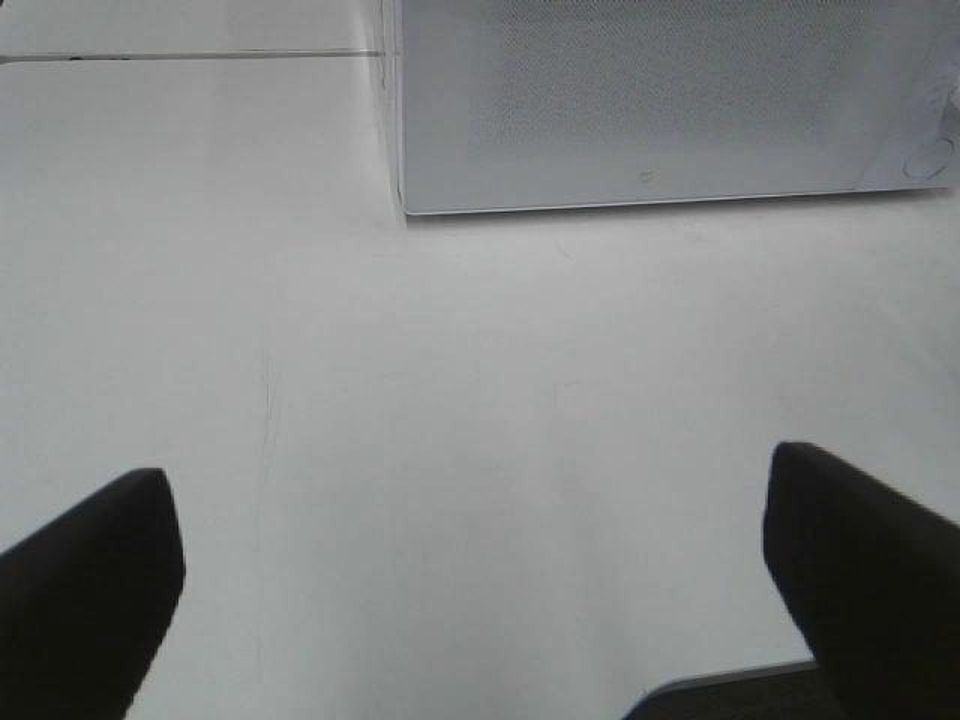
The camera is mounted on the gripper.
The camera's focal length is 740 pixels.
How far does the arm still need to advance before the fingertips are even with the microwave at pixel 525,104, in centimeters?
38.8 centimeters.

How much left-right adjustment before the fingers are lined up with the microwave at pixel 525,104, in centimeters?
3.6 centimeters to the right.

